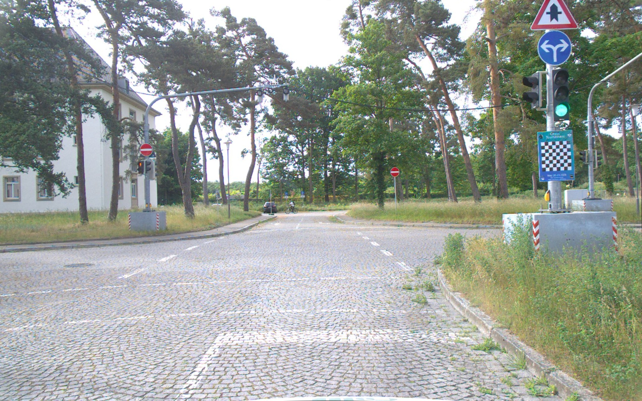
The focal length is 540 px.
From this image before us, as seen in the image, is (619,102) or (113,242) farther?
(619,102)

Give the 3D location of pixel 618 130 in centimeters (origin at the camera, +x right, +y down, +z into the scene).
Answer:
(3860, -846, 7142)

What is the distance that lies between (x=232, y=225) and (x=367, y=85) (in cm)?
1463

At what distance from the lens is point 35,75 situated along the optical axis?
26167 millimetres

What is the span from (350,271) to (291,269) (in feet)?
4.68

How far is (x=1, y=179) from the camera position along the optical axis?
160 ft

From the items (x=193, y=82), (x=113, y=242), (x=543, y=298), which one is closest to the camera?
(x=543, y=298)

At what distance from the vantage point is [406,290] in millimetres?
9119

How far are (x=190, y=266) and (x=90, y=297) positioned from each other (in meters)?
3.94

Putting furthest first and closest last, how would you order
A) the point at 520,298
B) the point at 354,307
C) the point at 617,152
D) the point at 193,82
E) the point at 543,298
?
the point at 617,152
the point at 193,82
the point at 354,307
the point at 520,298
the point at 543,298

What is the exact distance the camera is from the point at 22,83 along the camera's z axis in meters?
25.1

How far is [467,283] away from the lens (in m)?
8.21

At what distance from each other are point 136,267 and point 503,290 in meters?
9.41

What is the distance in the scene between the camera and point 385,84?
37.9m

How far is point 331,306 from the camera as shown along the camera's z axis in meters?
7.79

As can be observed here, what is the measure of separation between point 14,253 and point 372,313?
54.1ft

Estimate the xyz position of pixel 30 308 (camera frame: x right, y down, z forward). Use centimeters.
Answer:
(-479, 172, 874)

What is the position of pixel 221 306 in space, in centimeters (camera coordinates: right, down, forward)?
(-155, 154, 800)

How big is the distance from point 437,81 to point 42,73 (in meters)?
25.7

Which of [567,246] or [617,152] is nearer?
[567,246]

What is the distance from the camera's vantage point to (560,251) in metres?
8.66

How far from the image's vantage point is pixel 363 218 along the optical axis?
39.5 metres

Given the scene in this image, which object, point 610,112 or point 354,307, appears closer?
point 354,307
